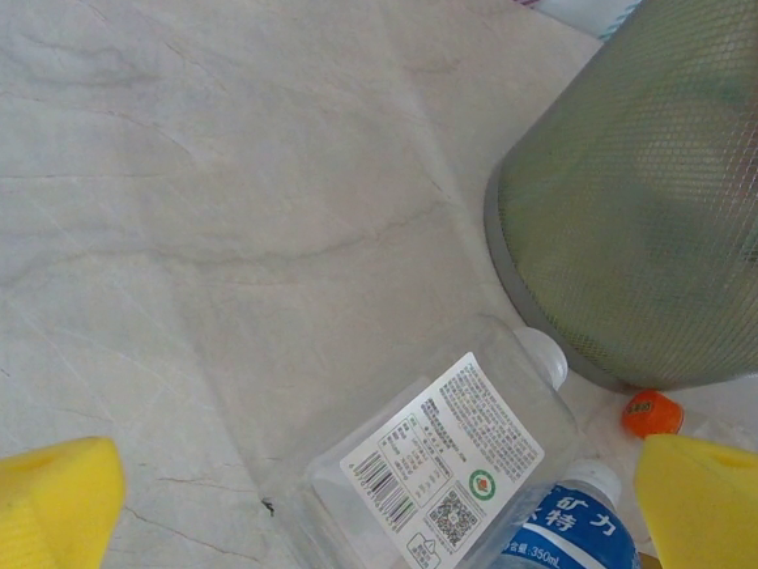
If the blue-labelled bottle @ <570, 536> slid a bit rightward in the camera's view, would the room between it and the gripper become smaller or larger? larger
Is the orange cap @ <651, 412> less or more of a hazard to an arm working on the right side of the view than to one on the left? more
